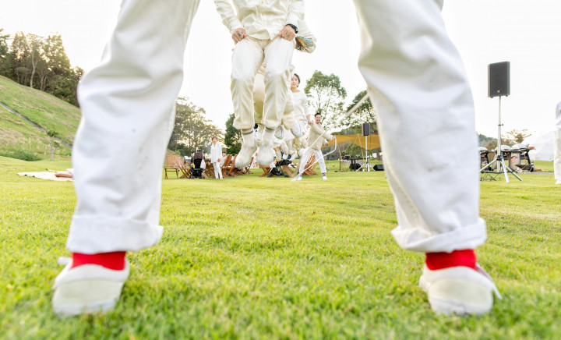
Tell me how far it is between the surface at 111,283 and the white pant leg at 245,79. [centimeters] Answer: Approximately 174.4 centimetres.
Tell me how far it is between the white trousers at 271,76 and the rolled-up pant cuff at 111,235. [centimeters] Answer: Approximately 177.0 centimetres.
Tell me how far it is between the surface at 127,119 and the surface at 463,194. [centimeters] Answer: Approximately 83.4 centimetres.
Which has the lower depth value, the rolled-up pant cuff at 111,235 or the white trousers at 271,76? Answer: The rolled-up pant cuff.
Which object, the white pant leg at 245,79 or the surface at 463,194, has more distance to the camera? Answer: The white pant leg at 245,79.
